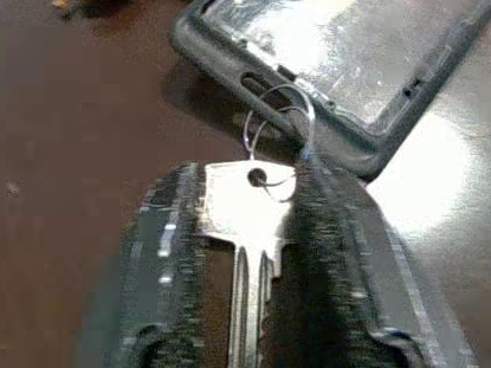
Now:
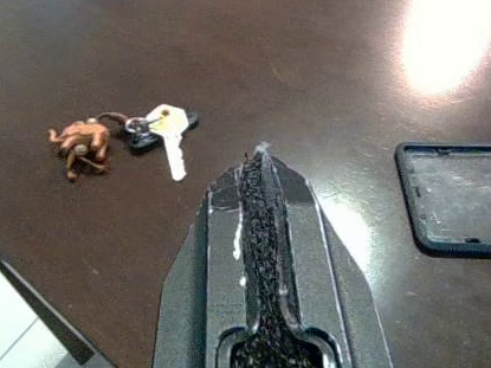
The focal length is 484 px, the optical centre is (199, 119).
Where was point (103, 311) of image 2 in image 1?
[0, 263]
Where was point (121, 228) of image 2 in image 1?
[77, 121]
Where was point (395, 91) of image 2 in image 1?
out of view
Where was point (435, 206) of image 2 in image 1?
out of view
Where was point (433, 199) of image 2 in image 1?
out of view
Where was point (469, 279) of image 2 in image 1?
out of view
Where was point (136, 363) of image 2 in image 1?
out of view
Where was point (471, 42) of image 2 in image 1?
out of view
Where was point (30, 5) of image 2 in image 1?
out of view
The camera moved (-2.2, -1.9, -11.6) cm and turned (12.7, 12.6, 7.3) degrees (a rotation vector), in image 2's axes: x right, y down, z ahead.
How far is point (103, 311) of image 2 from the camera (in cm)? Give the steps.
Match in image 1: (0, 263)
Lens distortion: small
Corrected for the turn = (0, 263) rotated by (-12.7, -12.6, -7.3) degrees = (-138, 460)
Shift in x = -138 - 103 = -241 px
Pixels from centre = -138 - 199 = -337 px
Depth = (focal length * move right - pixels from centre * move ahead) / shift = (484 * (-2.2) - (-337) * (-11.6)) / (-241) = (-1064.8 - 3909.2) / (-241) = -4974 / (-241) = 20.6 cm
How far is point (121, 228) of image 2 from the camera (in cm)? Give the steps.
Match in image 1: (77, 121)
Lens distortion: small
Corrected for the turn = (77, 121) rotated by (-12.7, -12.6, -7.3) degrees = (-42, 260)
Shift in x = -42 - 121 = -163 px
Pixels from centre = -42 - 199 = -241 px
Depth = (focal length * move right - pixels from centre * move ahead) / shift = (484 * (-2.2) - (-241) * (-11.6)) / (-163) = (-1064.8 - 2795.6) / (-163) = -3860.4 / (-163) = 23.7 cm
